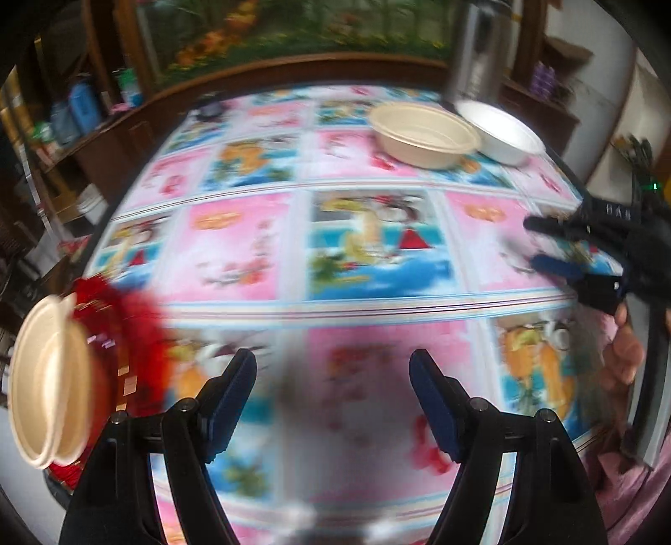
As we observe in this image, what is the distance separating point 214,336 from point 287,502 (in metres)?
0.13

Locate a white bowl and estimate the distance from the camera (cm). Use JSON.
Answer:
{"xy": [503, 132], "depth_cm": 30.2}

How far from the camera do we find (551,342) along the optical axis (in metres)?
0.16

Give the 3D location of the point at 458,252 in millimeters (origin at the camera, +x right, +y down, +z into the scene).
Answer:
(110, -27, 207)

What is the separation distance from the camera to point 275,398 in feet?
0.50

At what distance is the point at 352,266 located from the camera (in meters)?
0.20

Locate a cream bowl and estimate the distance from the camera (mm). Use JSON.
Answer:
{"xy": [423, 134], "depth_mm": 307}

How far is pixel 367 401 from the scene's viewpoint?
150 millimetres

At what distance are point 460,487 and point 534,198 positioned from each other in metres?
0.36

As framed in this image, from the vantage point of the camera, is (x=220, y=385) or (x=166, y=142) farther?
(x=166, y=142)

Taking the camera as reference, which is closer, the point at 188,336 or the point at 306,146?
the point at 188,336

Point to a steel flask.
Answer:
(474, 50)

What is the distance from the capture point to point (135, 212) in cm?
26.2

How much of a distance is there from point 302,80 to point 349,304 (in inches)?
45.10

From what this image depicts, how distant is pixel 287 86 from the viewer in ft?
1.49

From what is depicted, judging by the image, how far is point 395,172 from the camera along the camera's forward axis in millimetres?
265

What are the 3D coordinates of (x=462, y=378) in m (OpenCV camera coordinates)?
(0.089, 0.065, 0.153)

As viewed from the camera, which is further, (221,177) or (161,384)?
(221,177)

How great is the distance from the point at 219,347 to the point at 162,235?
6.13 inches

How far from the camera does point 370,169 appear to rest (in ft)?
0.88
